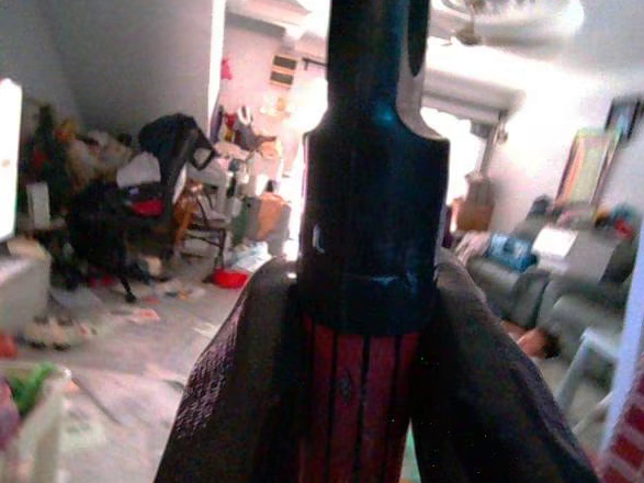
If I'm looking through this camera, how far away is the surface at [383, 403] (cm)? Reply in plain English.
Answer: It's roughly 7.1 cm from the lens.
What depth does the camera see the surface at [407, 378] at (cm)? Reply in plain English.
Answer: 7.1 cm or so.
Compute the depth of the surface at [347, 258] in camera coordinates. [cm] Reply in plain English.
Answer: Estimated at 6.5 cm.
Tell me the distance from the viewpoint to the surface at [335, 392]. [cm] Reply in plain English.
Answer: The surface at [335, 392] sits about 7.1 cm away.
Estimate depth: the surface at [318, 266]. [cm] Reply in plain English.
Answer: Approximately 6.7 cm.
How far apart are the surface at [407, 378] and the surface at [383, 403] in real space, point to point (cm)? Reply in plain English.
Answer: Around 0.6 cm.
